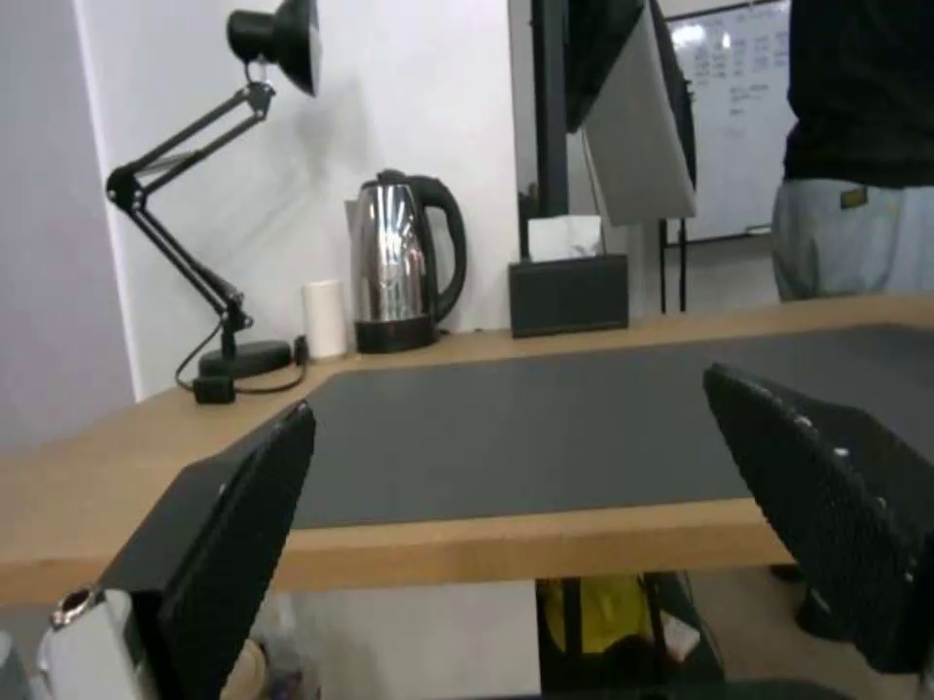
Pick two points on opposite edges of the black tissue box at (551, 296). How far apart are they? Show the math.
True size ≈ 20.1 cm
Edge pixels: (510, 300), (627, 291)
Size in the image = √((627 − 510)² + (300 − 291)²) = 117 px
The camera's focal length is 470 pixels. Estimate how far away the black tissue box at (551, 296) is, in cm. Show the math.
Distance from the camera = focal length × true size / size in the image = 470 × 20.1 / 117 = 80.7 cm
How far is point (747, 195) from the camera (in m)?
2.67
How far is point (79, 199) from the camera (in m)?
0.93
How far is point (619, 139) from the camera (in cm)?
192.7
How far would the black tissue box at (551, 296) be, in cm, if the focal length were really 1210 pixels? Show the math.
Distance from the camera = focal length × true size / size in the image = 1210 × 20.1 / 117 = 207.9 cm
